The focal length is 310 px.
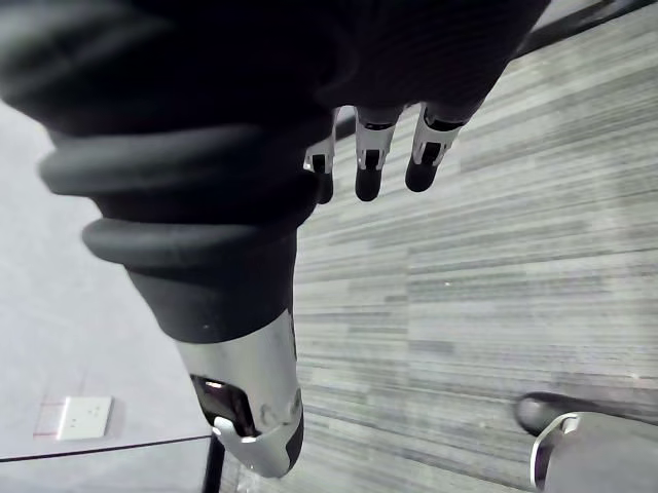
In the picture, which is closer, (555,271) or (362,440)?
(555,271)

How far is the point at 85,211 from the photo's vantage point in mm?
730

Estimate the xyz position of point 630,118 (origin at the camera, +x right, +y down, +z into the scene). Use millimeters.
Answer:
(527, -238, 520)

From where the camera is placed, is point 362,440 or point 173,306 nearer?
point 173,306

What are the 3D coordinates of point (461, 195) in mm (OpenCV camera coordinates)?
(302, -135, 673)

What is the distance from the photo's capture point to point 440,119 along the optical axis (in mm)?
114

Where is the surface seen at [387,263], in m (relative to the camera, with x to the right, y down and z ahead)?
(0.158, 0.014, 0.746)

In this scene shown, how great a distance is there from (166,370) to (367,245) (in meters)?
0.616

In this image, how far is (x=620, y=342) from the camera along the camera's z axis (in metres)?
0.455

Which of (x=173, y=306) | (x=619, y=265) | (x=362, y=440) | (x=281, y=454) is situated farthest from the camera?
(x=362, y=440)

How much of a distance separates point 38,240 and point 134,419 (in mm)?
456

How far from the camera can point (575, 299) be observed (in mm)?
502

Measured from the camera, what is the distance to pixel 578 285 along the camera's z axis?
1.656 ft

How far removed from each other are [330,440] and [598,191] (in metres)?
0.717

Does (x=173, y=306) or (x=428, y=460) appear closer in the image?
(x=173, y=306)

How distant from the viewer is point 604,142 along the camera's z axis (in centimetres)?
53.6

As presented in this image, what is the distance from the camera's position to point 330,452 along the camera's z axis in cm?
69.8

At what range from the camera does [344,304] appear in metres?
0.791

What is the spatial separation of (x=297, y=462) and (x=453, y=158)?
80.5 centimetres

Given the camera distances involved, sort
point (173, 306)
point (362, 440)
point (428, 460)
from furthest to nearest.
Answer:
point (362, 440) > point (428, 460) > point (173, 306)

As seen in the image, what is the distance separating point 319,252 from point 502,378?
0.538 m

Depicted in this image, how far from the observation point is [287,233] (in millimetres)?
57

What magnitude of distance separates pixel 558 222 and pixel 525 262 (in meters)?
0.087
